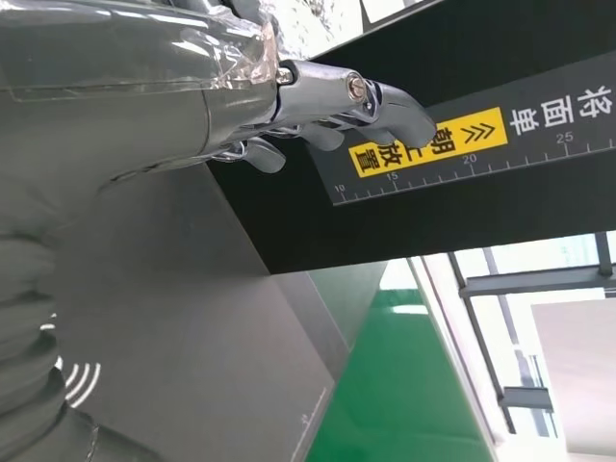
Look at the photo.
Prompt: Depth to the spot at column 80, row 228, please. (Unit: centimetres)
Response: I'd say 21.0cm.

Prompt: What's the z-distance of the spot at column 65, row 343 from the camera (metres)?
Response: Around 0.193m.

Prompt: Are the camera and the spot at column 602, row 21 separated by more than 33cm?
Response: No

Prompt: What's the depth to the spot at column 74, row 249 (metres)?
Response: Roughly 0.205m from the viewpoint.

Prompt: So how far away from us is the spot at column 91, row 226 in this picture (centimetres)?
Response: It's about 21.5cm away.

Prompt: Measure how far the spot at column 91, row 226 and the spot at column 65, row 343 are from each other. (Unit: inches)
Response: Estimated: 2.3in.

